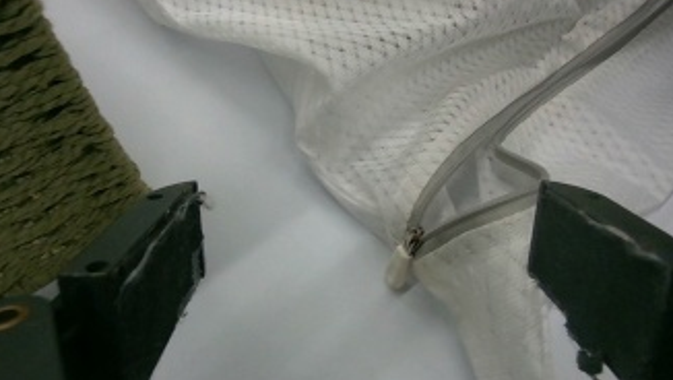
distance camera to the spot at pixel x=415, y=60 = 21.1 cm
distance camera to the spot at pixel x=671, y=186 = 22.1 cm
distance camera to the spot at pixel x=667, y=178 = 22.3 cm
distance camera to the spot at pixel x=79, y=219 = 16.9 cm
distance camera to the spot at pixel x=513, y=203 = 19.0 cm
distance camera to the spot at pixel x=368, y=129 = 21.0 cm
